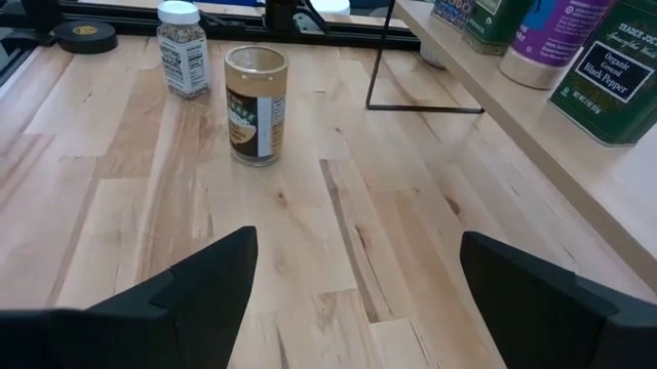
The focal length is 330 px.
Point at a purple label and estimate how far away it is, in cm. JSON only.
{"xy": [559, 22], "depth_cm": 23.1}
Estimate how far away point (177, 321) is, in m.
0.061
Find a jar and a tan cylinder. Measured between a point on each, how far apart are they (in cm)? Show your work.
Jar: at (181, 34), depth ≈ 38.4 cm
Tan cylinder: at (254, 63), depth ≈ 31.9 cm
Gap across the image ≈ 11.6 cm
Depth gap = 38.4 - 31.9 = 6.5 cm
Total distance = √(gap across the image² + depth gap²) = √(11.6² + 6.5²) = 13.3 cm
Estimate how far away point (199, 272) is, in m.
0.073
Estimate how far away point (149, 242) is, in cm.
28.2
